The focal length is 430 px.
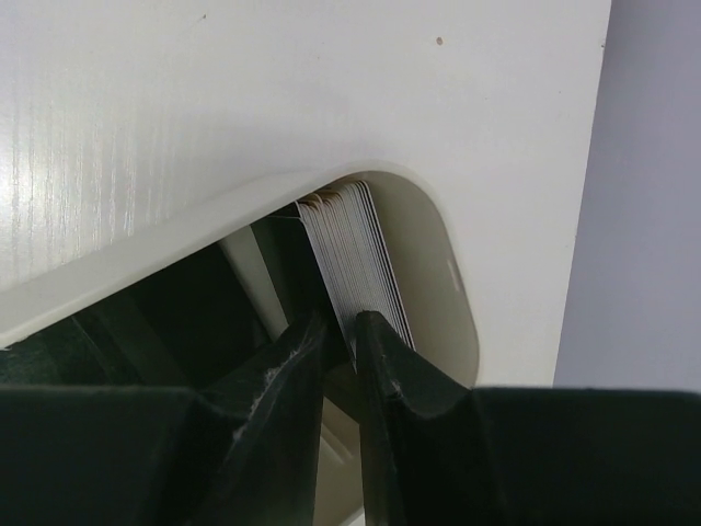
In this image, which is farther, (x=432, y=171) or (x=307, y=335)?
(x=432, y=171)

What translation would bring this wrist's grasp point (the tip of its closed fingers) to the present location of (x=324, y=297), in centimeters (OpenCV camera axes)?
(-0.6, -0.8, -1.3)

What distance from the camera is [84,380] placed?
0.152 metres

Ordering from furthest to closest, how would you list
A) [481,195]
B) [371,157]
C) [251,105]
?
[481,195] → [371,157] → [251,105]

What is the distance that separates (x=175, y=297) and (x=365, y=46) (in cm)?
14.3

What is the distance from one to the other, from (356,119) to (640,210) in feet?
0.758

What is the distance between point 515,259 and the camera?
26.7cm

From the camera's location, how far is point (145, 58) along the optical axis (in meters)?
0.159

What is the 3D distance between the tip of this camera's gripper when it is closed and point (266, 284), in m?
0.043

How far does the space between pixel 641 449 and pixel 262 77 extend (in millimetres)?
186

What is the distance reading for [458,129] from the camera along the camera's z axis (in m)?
0.229

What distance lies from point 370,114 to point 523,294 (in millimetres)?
157

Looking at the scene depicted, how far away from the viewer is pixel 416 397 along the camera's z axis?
68 millimetres

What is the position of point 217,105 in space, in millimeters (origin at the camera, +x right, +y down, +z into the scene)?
(-55, -65, 172)

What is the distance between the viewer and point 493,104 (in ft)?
0.782

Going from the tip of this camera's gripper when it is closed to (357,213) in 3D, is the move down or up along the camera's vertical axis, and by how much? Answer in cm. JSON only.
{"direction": "up", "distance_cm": 3.5}

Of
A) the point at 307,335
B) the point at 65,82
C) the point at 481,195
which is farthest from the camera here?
the point at 481,195

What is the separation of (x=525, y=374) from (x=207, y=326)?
0.729 ft

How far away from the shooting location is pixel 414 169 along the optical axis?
21.7cm

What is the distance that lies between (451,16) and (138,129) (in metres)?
0.165

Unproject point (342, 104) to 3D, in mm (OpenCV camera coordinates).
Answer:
(-4, -75, 197)

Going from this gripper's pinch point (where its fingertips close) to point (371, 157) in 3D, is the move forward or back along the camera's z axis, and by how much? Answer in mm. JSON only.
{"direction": "forward", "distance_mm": 54}

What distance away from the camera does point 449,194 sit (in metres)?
0.232

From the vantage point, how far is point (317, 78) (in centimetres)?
19.0

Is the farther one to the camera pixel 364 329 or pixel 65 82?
pixel 65 82

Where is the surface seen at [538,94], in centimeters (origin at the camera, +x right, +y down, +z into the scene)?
(11.5, -10.3, 25.4)
